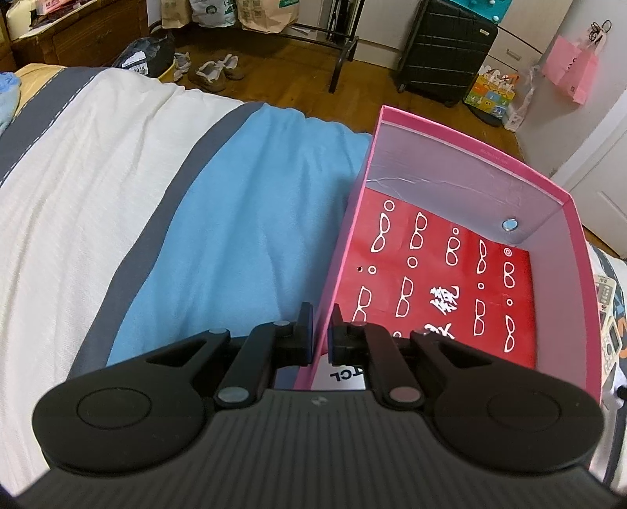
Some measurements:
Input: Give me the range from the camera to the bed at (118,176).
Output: roughly 10.1 in
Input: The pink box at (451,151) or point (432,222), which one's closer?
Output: the pink box at (451,151)
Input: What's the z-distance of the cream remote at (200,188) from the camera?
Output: not in the image
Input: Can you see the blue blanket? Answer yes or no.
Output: yes
